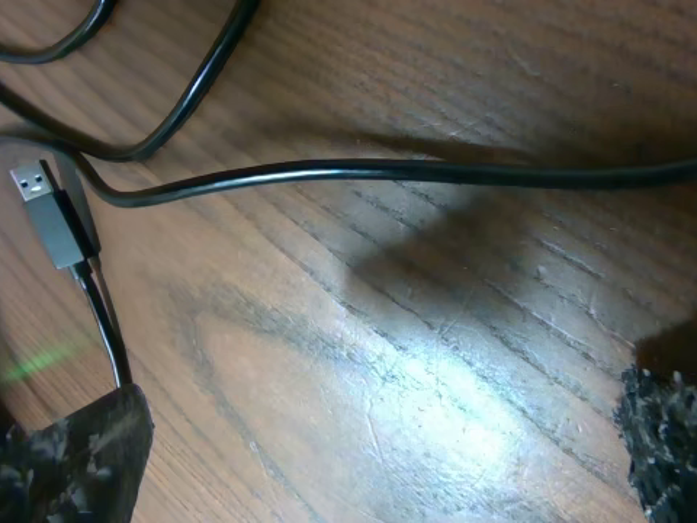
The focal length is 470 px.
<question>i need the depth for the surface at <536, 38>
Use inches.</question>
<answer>3.5 inches</answer>
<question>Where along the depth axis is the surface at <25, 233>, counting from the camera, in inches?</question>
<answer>8.3 inches</answer>
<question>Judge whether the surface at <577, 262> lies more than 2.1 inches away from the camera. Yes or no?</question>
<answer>yes</answer>
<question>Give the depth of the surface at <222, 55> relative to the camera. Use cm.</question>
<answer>12.7 centimetres</answer>
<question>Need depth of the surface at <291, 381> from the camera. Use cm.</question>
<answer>14.6 centimetres</answer>
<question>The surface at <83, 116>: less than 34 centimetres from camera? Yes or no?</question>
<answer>yes</answer>
